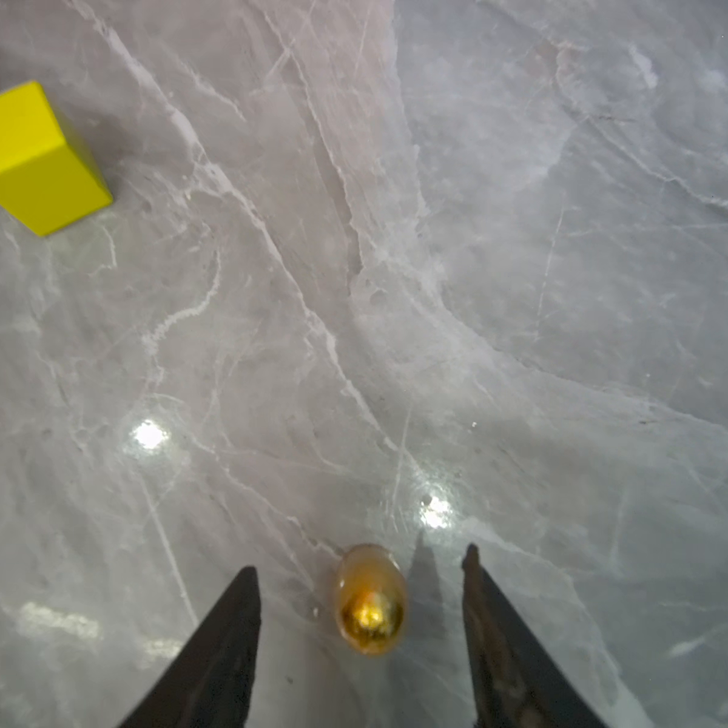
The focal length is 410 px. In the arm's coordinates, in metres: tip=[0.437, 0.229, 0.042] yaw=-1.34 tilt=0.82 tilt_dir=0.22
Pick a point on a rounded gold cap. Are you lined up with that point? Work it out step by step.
Rounded gold cap: pixel (369, 599)
Spot straight below the gripper: (364, 588)
Error right in the picture ≈ 0.001 m
Error up in the picture ≈ -0.001 m
Picture right, in the arm's axes = (cos(yaw), sin(yaw)) = (cos(-1.34), sin(-1.34)) = (0.229, -0.973)
Picture up, in the arm's axes = (-sin(yaw), cos(yaw)) = (0.973, 0.229)
Move = error right * picture right + error up * picture up = 0.001 * (0.229, -0.973) + (-0.001) * (0.973, 0.229) = (-0.001, -0.001) m
Target = tip + move = (0.437, 0.229) + (-0.001, -0.001) = (0.436, 0.228) m
Distance to move = sqrt((-0.001)^2 + (-0.001)^2) = 0.001 m
Lined up (within 0.02 m)? 0.001 < 0.02, so yes
